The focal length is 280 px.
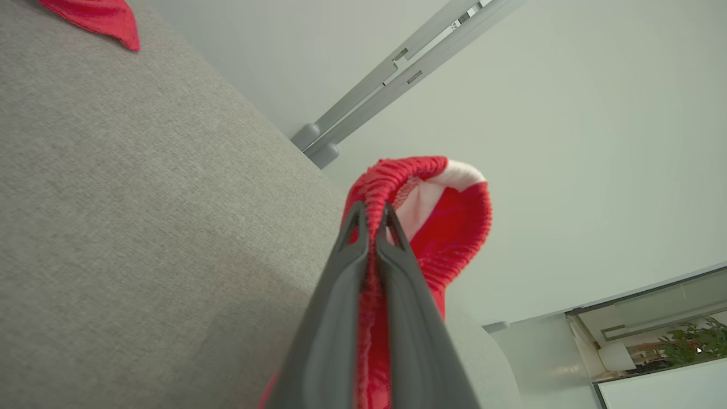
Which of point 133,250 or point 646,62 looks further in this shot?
point 646,62

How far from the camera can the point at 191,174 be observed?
0.217 m

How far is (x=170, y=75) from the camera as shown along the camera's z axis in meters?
0.253

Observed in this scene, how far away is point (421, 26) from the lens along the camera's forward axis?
1.659 feet

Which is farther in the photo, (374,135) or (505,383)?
(374,135)

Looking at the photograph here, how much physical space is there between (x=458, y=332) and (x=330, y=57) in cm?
55.8

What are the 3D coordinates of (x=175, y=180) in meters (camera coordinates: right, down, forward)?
(-0.140, -0.011, 0.205)

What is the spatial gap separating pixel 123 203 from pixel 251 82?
0.515 meters

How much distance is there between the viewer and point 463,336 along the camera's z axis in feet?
1.459

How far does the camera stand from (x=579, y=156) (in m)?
0.619

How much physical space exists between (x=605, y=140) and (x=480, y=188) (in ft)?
2.229

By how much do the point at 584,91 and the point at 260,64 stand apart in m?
0.665

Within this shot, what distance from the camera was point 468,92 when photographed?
56.6cm

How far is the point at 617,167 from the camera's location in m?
0.622

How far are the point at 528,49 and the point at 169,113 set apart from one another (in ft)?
1.910

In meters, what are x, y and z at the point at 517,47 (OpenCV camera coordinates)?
(0.288, -0.275, 0.506)

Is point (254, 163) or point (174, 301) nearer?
point (174, 301)

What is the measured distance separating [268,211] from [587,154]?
702 mm

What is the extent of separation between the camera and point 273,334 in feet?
0.666

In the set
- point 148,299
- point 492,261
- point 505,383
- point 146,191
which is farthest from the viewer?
point 492,261

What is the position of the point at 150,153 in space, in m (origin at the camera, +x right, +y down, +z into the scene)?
(-0.157, -0.031, 0.200)

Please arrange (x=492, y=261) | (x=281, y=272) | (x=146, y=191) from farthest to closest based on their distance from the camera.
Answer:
(x=492, y=261), (x=281, y=272), (x=146, y=191)

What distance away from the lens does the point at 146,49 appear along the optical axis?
248mm
